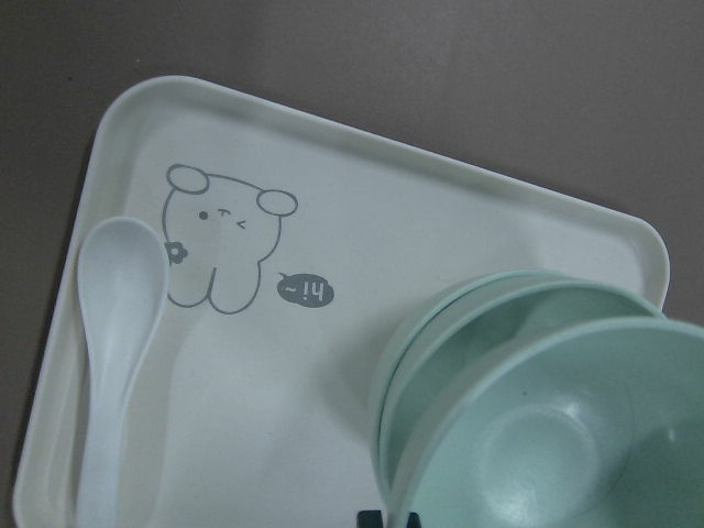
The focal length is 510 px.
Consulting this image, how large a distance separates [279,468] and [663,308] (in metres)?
0.243

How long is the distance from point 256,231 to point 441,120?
10.9cm

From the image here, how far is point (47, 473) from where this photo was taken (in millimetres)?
227

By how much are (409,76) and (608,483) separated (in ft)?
0.659

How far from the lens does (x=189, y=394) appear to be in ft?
0.788

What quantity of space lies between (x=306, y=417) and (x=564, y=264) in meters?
0.163

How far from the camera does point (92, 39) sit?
21.4 centimetres

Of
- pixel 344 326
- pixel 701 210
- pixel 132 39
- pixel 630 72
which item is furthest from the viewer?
pixel 701 210

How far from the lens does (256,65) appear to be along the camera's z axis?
0.764 ft

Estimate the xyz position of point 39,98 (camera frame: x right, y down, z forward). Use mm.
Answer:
(-130, -70, 211)

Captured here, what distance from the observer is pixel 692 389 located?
0.181 meters

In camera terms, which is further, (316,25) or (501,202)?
(501,202)

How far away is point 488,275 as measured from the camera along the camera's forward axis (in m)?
0.270

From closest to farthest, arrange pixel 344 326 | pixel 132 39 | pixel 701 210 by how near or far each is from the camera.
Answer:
pixel 132 39 < pixel 344 326 < pixel 701 210

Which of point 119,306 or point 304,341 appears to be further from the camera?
point 304,341

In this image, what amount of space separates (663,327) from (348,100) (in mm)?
164

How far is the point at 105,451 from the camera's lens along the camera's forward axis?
0.739 ft

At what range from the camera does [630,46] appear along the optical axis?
283 millimetres

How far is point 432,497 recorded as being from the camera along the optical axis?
18.8 centimetres

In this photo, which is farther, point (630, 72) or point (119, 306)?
point (630, 72)

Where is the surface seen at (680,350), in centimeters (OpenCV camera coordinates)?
(11.4, 2.9, 17.6)

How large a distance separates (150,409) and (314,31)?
19.1 centimetres

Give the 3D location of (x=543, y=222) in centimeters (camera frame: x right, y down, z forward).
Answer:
(10.5, -2.4, 27.8)
